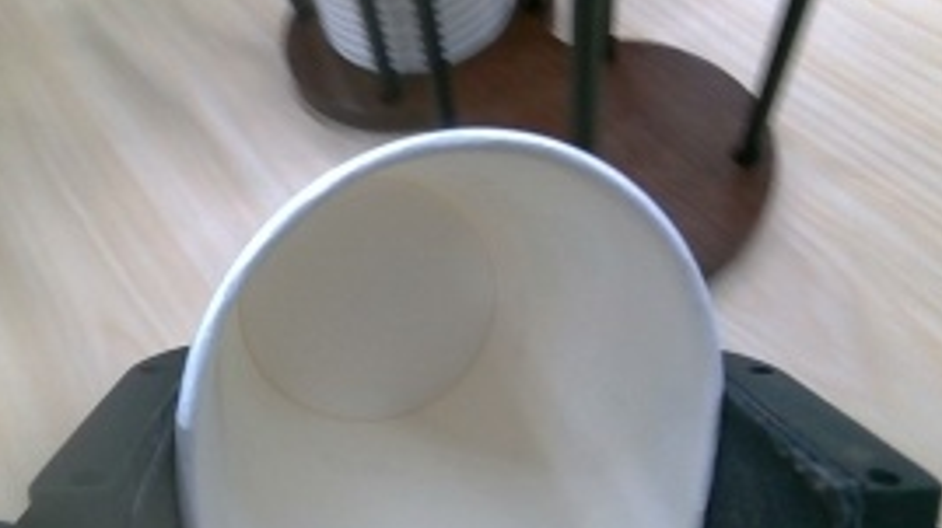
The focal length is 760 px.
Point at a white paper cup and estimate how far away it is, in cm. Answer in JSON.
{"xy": [449, 389], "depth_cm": 15.2}
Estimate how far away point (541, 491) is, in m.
0.116
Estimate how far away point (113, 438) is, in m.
0.076
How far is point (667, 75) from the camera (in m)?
0.249
